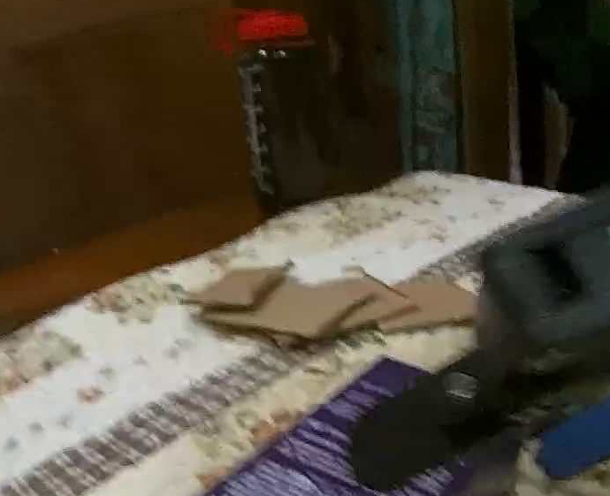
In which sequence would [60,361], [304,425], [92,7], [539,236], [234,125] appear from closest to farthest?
[539,236], [304,425], [60,361], [234,125], [92,7]

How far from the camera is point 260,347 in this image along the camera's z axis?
1.060ft

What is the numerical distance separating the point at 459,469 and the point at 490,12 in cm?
129.3

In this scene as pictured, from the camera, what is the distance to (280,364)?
0.306 meters

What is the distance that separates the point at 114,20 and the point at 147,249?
0.498 m

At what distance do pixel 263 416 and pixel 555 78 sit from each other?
188.4cm

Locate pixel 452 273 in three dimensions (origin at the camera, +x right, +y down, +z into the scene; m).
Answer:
(0.090, 0.013, 0.399)

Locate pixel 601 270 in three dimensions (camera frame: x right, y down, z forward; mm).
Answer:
(40, 1, 83)

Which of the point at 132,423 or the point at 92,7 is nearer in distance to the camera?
the point at 132,423

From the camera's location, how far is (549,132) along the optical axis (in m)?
2.061

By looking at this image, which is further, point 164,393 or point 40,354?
point 40,354

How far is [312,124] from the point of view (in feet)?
1.813

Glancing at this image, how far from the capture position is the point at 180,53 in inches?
31.03

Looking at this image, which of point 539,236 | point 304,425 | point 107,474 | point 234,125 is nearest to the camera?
point 539,236

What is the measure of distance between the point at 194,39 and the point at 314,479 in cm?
68.5

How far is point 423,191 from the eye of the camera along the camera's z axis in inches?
22.93

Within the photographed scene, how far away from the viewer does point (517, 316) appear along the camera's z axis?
0.278ft

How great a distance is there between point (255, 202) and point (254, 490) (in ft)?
1.372

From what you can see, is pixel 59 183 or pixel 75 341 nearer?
pixel 75 341

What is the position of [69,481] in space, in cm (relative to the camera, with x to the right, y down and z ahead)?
(-9.0, 8.8, 23.1)

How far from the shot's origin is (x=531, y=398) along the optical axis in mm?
107

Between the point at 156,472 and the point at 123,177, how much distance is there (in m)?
0.767

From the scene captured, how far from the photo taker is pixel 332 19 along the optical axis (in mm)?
867
